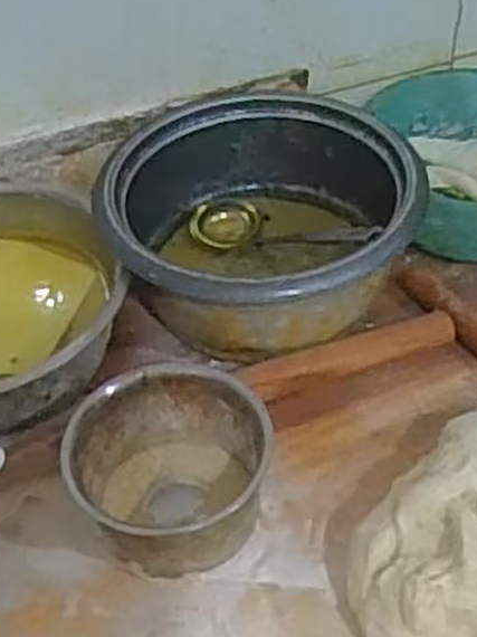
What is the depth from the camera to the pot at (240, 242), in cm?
74.6
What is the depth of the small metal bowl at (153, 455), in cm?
60.2
